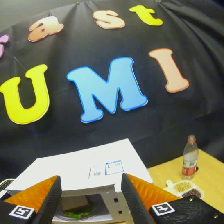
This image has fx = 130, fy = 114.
Which one is more distant from the lens: the sandwich at (74, 205) or point (143, 136)?
point (143, 136)

Say the depth of point (4, 208). Answer in centimeters. Leave out the unit.
4.3

Which one is deeper in the image, point (186, 121) or point (177, 195)?
point (186, 121)

In this picture, how far from the camera is the microwave oven at (87, 168) (centimeters)? Leave out the unit.
34.9

What is the depth value of point (44, 204) (centimeters)? Leave out the unit.
7.1

Work out which of point (98, 87) and point (18, 198) is closer to the camera.
point (18, 198)

Can you measure point (4, 208) to the microwave oven at (87, 168) (centimeters)? Leave out the unit.
32.6

